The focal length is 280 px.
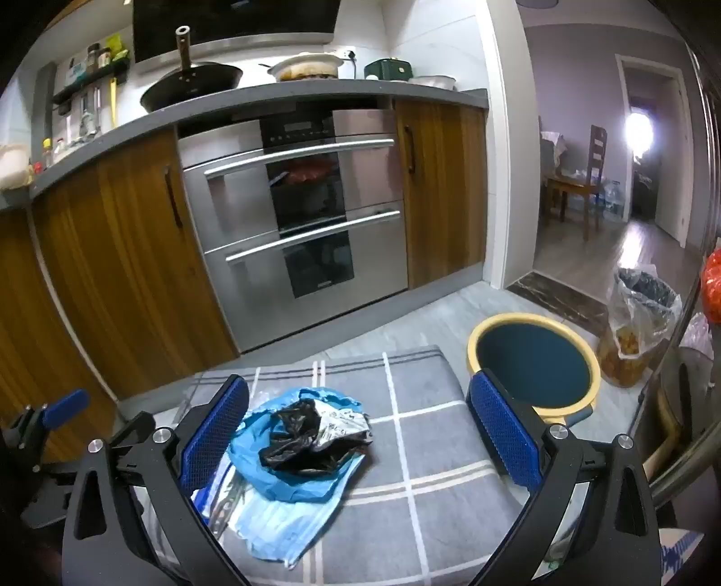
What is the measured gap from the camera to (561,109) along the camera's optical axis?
2063 mm

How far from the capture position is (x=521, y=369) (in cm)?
53.2

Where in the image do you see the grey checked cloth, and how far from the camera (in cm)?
[424, 433], 35.6 cm

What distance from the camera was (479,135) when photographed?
858mm

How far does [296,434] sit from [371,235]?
2.083ft

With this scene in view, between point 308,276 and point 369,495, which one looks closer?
point 369,495

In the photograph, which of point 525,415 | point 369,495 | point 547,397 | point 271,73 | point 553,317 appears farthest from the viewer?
point 553,317

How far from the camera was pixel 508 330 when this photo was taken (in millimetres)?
505

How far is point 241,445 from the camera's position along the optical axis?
0.279 metres

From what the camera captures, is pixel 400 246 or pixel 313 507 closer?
pixel 313 507

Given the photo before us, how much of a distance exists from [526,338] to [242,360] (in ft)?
2.475

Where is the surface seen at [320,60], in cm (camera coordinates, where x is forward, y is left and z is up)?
(66.3, 13.4, 78.8)

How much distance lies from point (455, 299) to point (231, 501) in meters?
1.028

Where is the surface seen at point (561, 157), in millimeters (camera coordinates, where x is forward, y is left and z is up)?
(2377, -2420, 1703)

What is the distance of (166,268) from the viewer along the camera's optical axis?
55.2 cm

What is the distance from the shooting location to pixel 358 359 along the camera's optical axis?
0.512 meters

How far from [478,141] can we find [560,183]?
1.292 meters

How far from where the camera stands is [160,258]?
535mm
